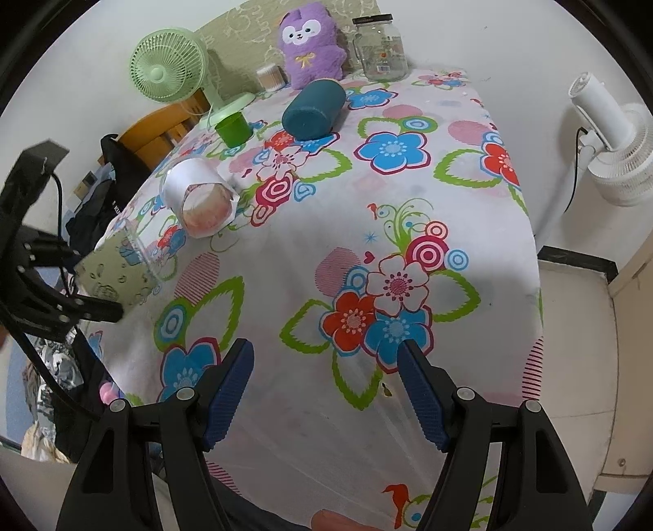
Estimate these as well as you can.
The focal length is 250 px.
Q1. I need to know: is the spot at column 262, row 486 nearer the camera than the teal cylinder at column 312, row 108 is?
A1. Yep

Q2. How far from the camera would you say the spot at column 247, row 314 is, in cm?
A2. 18.1cm

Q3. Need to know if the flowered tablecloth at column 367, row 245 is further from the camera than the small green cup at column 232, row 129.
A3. Nope

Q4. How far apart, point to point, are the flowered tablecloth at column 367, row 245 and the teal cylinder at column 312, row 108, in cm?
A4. 19.0cm

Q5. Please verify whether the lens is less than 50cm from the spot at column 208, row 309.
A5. Yep

